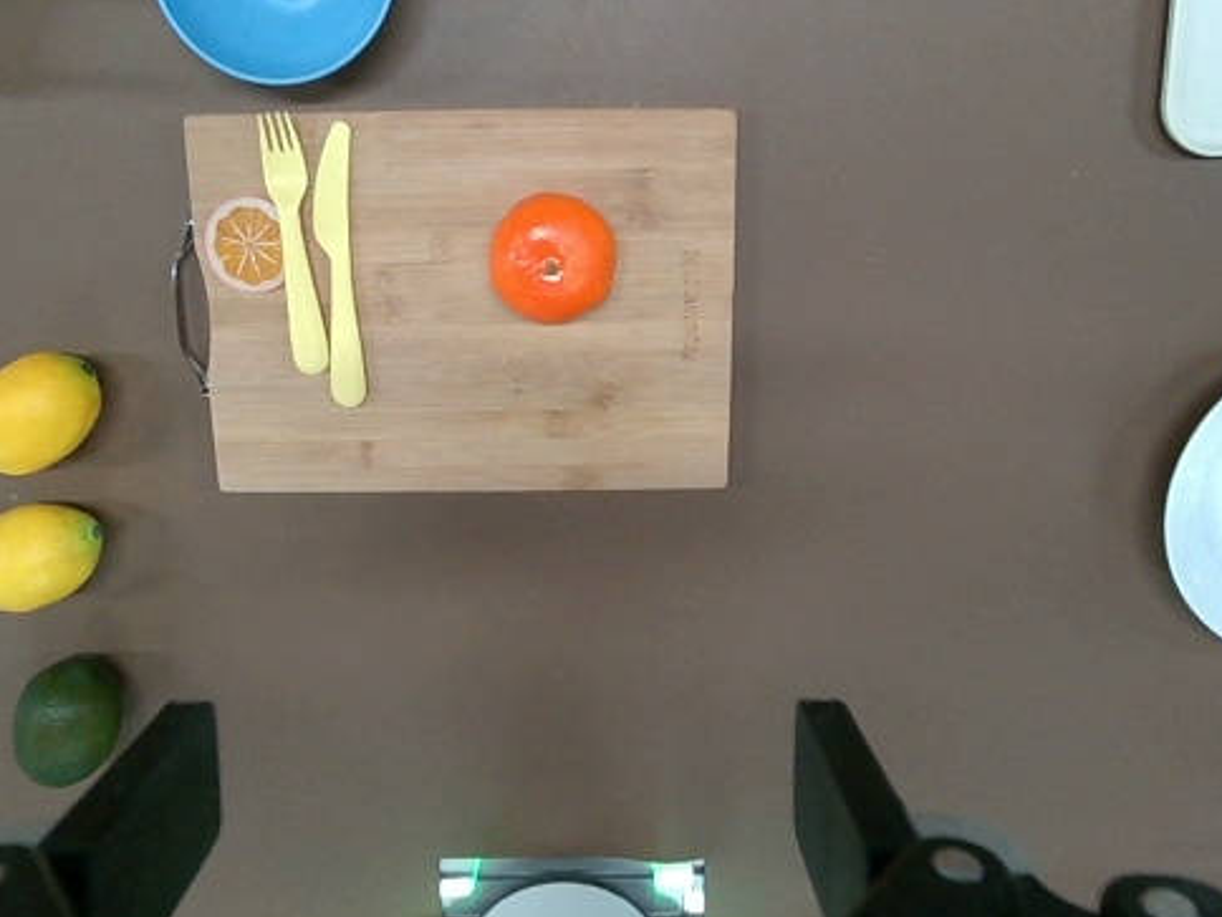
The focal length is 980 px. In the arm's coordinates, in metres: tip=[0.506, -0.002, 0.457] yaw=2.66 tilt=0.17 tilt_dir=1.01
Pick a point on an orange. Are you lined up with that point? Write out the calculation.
Orange: at (554, 251)
Where the gripper would land: (562, 281)
Gap right in the picture ≈ -0.004 m
Gap up in the picture ≈ 0.017 m
Picture right, in the arm's axes = (cos(yaw), sin(yaw)) = (cos(2.66), sin(2.66)) = (-0.886, 0.463)
Picture up, in the arm's axes = (-sin(yaw), cos(yaw)) = (-0.463, -0.886)
Move = gap right × picture right + gap up × picture up = -0.004 × (-0.886, 0.463) + 0.017 × (-0.463, -0.886) = (-0.004, -0.017) m
Goal = tip + move = (0.506, -0.002) + (-0.004, -0.017) = (0.502, -0.019) m
Distance to move = √((-0.004)² + (-0.017)²) = 0.017 m
Lined up (within 0.02 m)? 0.017 < 0.02, so yes
